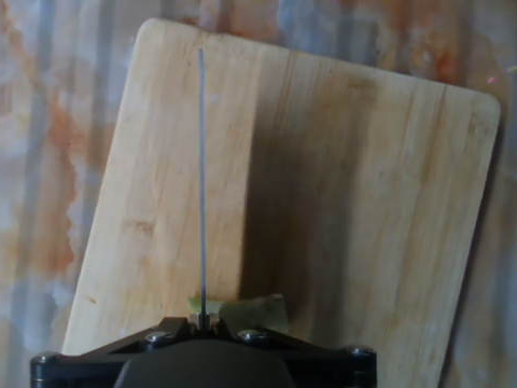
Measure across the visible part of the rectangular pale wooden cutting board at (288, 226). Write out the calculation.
Real size: about 23.3 cm
Endpoints: (103, 184), (464, 266)
Size in pixels = sqrt((464 - 103)^2 + (266 - 184)^2) = 370 px
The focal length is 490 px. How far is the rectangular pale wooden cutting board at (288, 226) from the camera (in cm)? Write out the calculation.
Distance = focal length * real size / size in pixels = 490 * 23.3 / 370 = 30.9 cm
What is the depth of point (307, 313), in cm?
30.7
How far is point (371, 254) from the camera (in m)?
0.308
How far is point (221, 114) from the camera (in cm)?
30.7
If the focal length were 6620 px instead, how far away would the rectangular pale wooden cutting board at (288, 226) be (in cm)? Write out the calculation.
Distance = focal length * real size / size in pixels = 6620 * 23.3 / 370 = 416.9 cm
